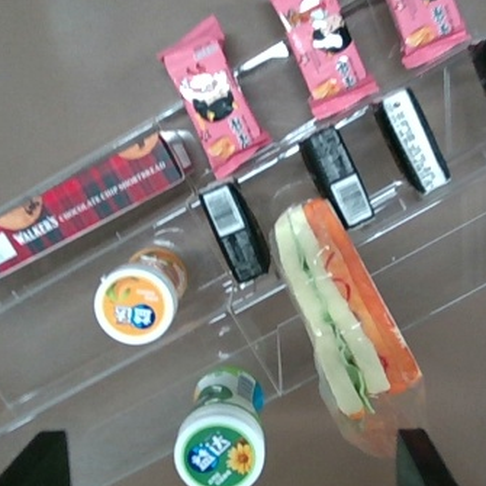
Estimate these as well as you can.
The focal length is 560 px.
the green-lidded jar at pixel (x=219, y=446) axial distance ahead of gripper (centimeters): 17
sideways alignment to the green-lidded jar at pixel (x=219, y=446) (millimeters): left 24
